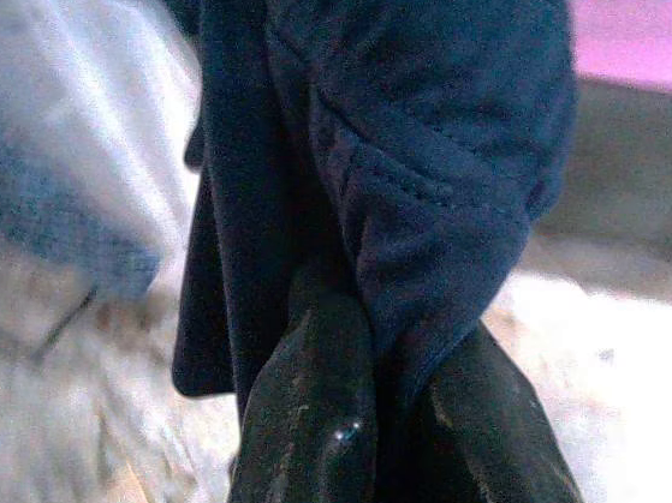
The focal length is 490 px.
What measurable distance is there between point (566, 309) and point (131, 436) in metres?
0.856

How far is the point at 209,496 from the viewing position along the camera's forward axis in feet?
2.680

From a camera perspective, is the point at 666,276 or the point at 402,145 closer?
the point at 402,145

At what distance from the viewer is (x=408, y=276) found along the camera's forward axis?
6.5cm

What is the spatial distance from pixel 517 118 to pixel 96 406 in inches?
42.63

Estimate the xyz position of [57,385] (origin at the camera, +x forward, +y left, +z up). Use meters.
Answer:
(1.022, 0.585, -0.283)

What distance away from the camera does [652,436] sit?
76.1 centimetres

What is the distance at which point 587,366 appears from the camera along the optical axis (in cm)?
84.2

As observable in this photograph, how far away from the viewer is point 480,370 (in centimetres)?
6.0

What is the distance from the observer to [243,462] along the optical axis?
5.8cm

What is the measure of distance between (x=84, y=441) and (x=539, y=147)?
1.064m

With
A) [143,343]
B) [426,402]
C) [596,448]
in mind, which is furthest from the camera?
[143,343]

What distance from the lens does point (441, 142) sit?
0.068 meters

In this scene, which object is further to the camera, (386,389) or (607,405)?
(607,405)

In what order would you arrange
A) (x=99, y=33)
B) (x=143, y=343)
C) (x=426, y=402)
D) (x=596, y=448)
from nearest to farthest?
(x=426, y=402)
(x=99, y=33)
(x=596, y=448)
(x=143, y=343)

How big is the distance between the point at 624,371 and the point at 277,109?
91.8cm

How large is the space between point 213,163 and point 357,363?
0.204 ft

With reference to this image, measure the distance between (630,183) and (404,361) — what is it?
0.892 metres

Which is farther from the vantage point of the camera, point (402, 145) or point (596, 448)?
point (596, 448)

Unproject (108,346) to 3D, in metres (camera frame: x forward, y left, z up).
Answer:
(1.068, 0.498, -0.208)

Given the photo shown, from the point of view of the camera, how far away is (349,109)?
7.6 centimetres

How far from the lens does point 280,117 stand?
3.97 inches

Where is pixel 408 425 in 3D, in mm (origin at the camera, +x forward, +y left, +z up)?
(63, -9, -23)
